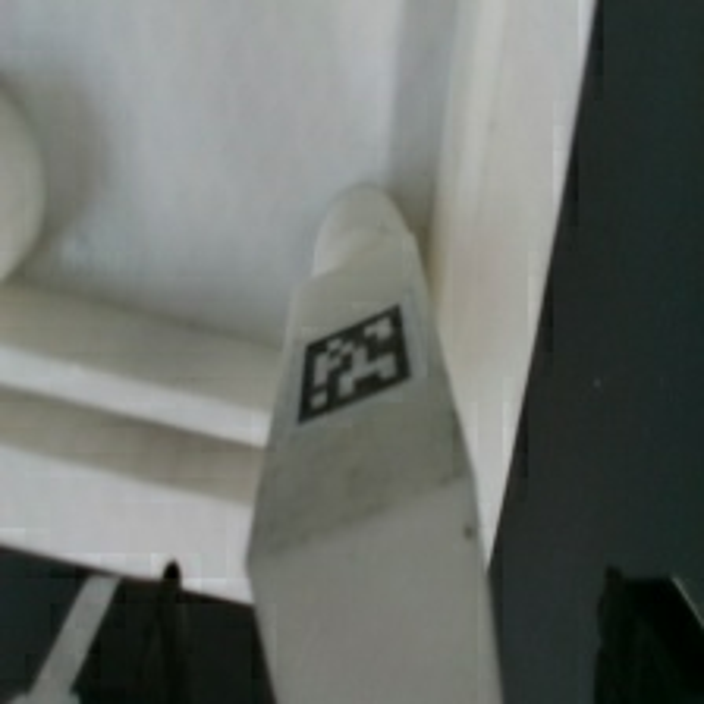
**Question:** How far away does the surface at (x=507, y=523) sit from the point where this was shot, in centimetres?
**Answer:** The depth is 18.5 centimetres.

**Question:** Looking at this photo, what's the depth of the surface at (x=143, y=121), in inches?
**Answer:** It's about 5.8 inches away.

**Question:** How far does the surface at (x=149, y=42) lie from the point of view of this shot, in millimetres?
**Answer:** Roughly 142 millimetres from the viewpoint.

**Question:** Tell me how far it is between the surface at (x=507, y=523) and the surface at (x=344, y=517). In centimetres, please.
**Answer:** Estimated: 13.6 centimetres.

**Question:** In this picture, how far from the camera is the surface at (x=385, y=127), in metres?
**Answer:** The camera is 0.149 metres from the surface at (x=385, y=127).

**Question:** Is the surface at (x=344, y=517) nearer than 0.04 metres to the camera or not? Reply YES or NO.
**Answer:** NO

